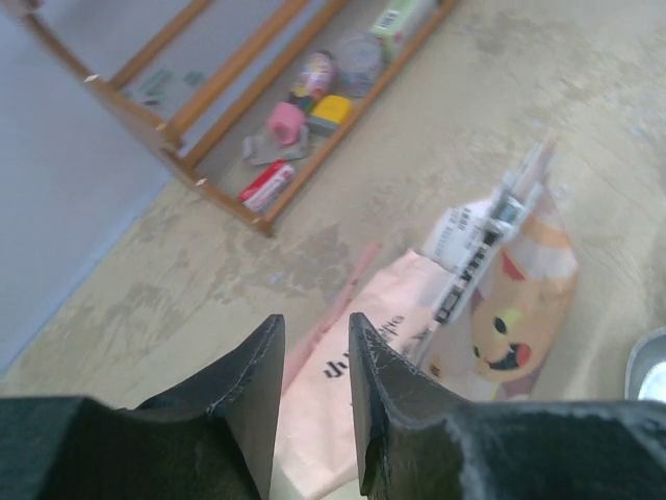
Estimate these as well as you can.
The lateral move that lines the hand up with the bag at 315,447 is 0.4 cm left.
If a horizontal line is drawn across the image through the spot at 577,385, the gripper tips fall above it.
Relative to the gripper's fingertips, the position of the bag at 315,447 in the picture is lower.
